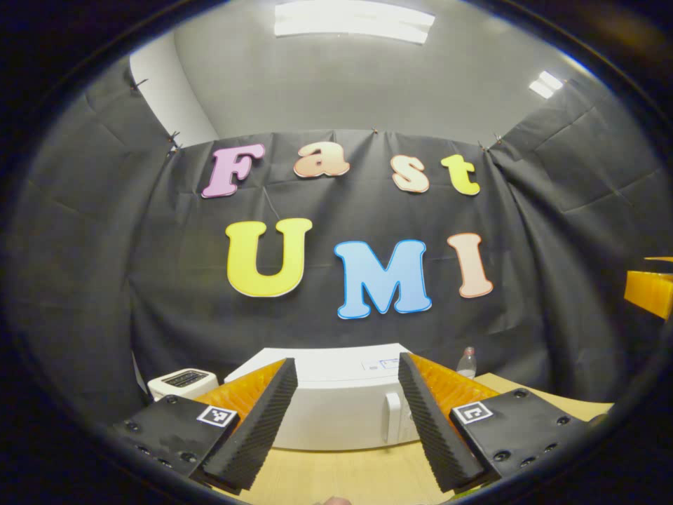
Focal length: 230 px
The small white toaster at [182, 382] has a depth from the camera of 410 mm.
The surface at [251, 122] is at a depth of 2106 mm.
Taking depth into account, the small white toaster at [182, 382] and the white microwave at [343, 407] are 459 mm apart.
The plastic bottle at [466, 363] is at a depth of 517 mm.
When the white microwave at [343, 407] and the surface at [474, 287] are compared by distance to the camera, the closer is the white microwave at [343, 407].
